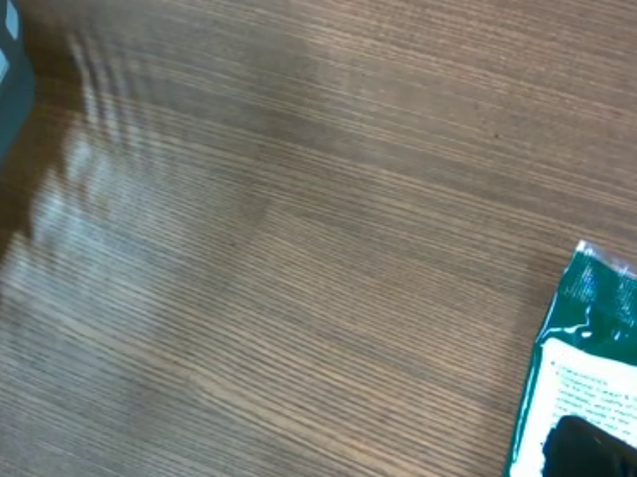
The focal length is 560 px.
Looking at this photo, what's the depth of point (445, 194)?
281 mm.
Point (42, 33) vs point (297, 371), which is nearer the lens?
Point (297, 371).
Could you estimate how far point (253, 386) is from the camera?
253 mm.
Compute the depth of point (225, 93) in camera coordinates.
292 mm.
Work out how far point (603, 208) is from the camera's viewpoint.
281 mm.
